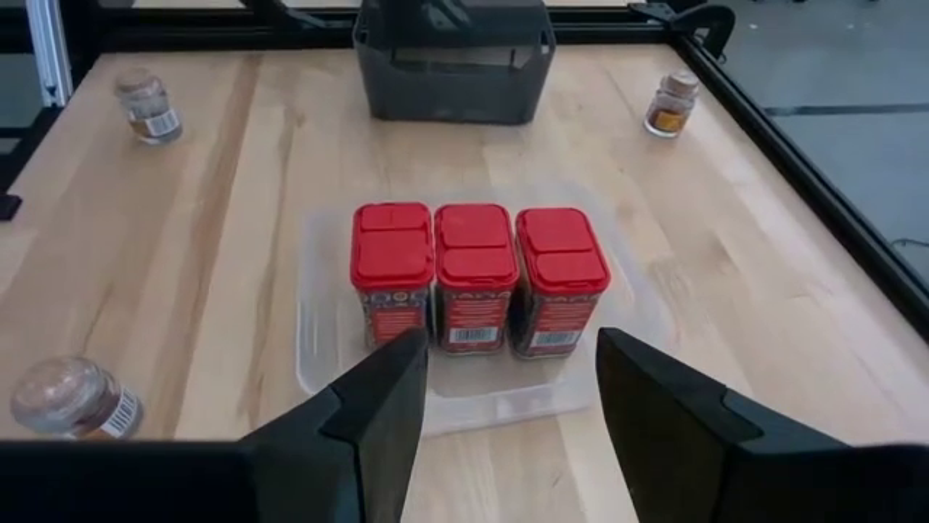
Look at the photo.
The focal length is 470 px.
Please say if the red spice box at (x=566, y=270) is on the left or right of the tool.
(a) left
(b) right
b
Given the gripper's current pointing direction, how far ahead of the fingertips is the red spice box at (x=566, y=270)?
(a) 0.154 m
(b) 0.258 m
(c) 0.434 m
a
